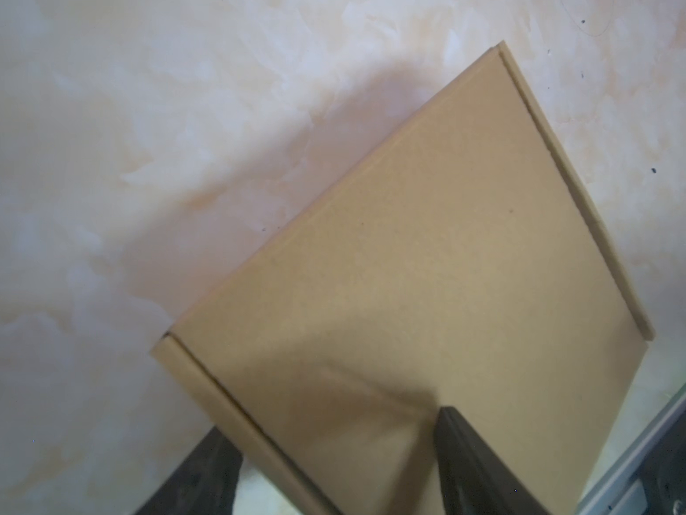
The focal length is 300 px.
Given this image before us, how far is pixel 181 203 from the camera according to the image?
0.112 m

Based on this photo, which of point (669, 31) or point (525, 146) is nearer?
point (525, 146)

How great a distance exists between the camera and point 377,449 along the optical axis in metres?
0.083

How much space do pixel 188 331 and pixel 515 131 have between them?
130mm

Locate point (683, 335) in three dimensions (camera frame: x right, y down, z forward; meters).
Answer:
(0.297, 0.063, 0.261)

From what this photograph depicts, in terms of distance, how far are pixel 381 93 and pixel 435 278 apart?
3.95 inches

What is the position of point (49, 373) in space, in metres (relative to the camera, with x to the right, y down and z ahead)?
(-0.095, 0.035, 0.095)

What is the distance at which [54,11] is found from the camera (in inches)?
3.90

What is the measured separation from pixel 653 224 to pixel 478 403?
0.887 ft

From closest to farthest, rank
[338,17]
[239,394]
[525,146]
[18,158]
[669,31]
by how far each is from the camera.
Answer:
[239,394]
[18,158]
[525,146]
[338,17]
[669,31]

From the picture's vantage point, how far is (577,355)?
125 millimetres

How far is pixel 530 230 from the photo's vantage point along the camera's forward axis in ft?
0.385

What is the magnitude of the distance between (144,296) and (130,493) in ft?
0.208

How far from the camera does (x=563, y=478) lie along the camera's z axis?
11.6 centimetres

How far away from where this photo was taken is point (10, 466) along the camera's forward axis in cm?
9.0

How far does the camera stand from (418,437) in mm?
89

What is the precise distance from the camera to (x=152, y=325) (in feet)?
0.350

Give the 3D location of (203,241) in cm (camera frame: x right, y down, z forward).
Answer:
(-5.5, -0.6, 11.4)

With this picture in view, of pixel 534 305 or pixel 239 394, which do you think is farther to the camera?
pixel 534 305

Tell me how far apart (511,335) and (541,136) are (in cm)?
7.8

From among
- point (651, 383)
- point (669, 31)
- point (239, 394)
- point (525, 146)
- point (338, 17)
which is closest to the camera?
point (239, 394)

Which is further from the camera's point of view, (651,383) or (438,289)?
(651,383)

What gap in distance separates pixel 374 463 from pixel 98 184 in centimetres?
12.3
